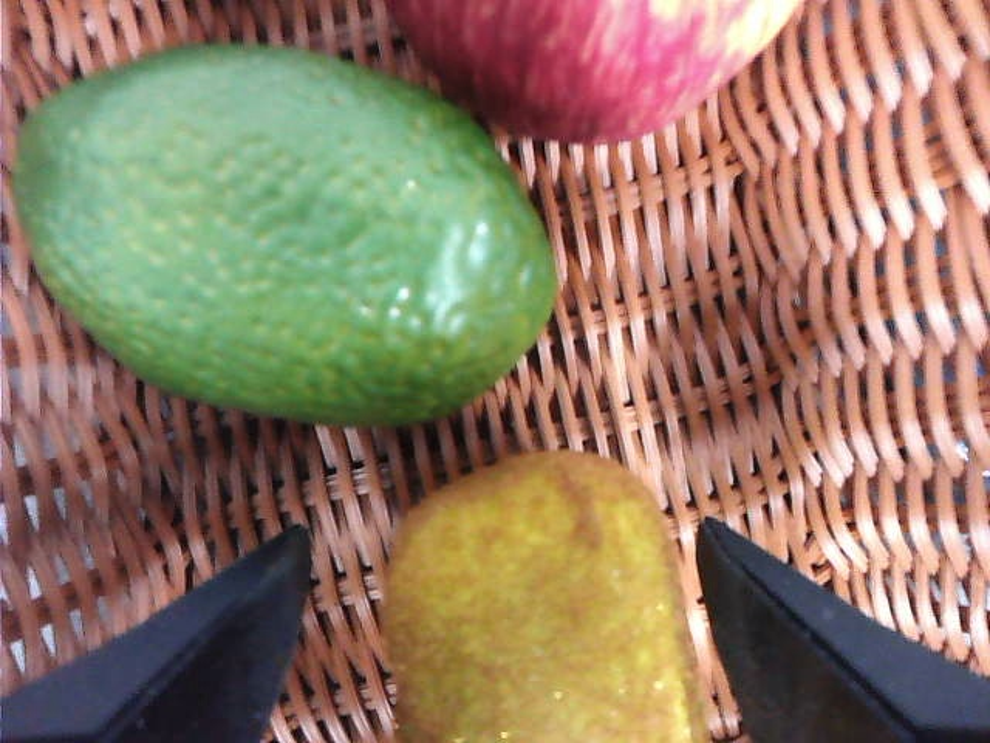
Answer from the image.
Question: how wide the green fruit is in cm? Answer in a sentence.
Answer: Measured across, the green fruit comes to 5.3 centimetres.

